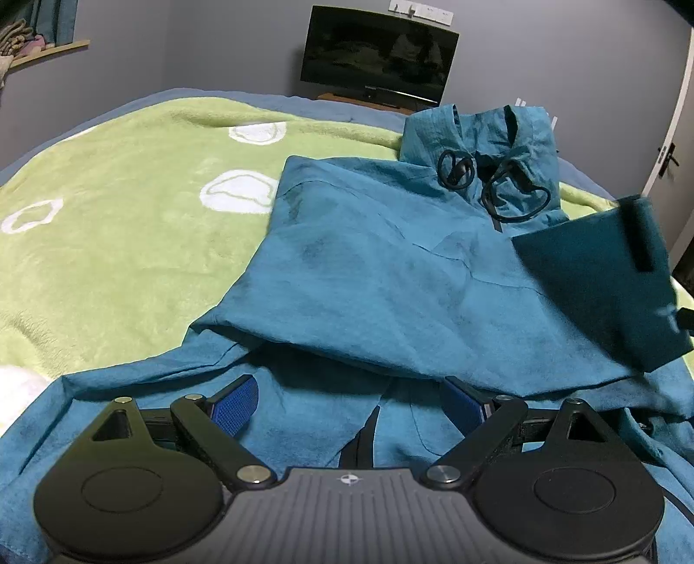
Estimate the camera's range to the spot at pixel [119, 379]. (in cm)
12.3 centimeters, roughly.

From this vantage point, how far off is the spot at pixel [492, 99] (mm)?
Roughly 1520 millimeters from the viewpoint.

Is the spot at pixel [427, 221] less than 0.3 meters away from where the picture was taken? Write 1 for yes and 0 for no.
0

